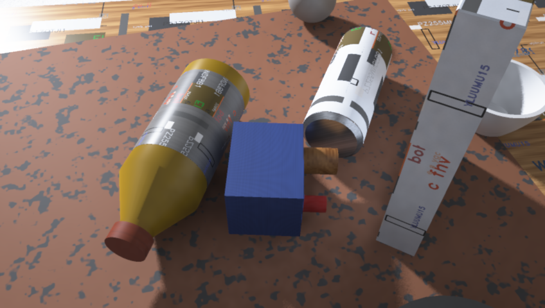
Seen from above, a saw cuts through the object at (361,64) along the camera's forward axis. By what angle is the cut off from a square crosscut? approximately 70 degrees
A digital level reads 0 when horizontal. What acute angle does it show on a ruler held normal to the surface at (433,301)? approximately 90 degrees
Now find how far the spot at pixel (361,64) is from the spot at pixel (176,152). approximately 18.5 cm
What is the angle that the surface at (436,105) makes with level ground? approximately 90 degrees
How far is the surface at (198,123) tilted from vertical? approximately 62 degrees
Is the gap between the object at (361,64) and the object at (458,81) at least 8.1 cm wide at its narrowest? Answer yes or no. no
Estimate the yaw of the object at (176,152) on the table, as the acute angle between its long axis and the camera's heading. approximately 16 degrees
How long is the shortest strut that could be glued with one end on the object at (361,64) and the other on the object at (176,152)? approximately 5.4 cm
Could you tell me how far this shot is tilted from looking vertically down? approximately 40 degrees
